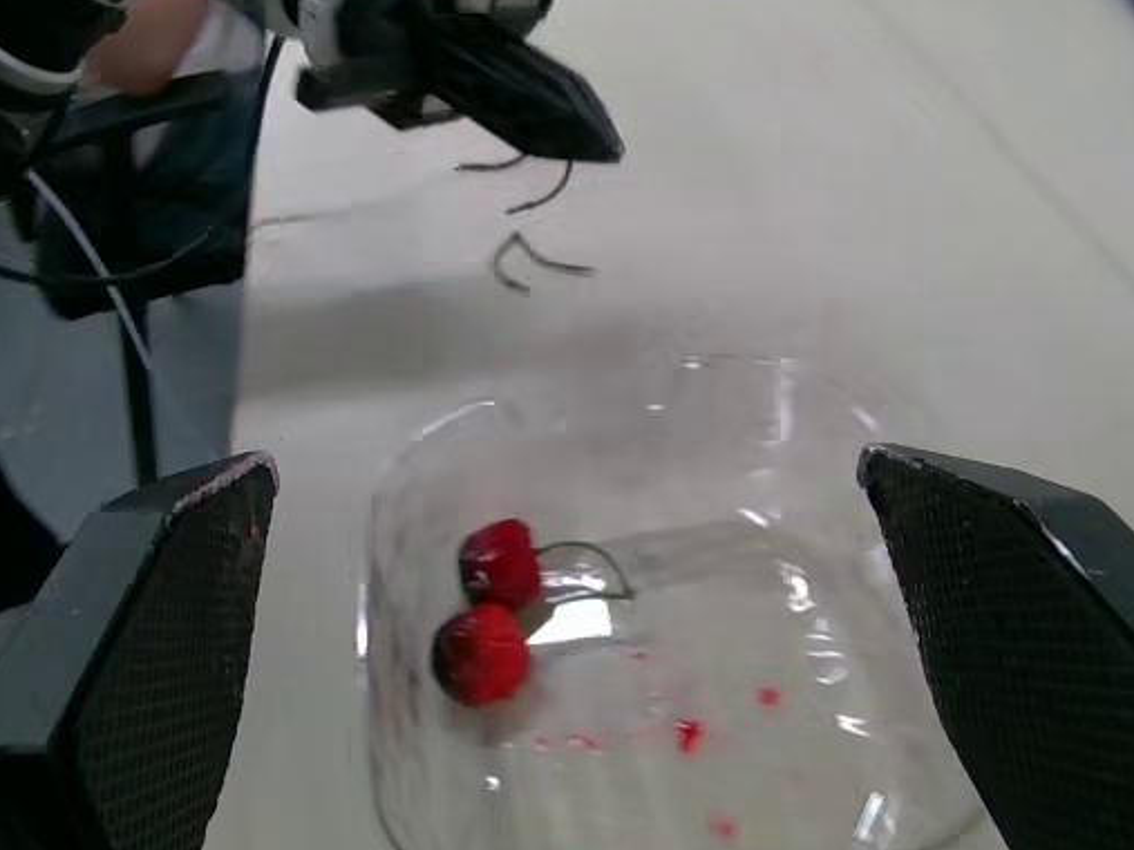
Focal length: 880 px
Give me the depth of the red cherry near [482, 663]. 28.4 cm
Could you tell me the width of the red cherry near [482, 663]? 3.1 cm
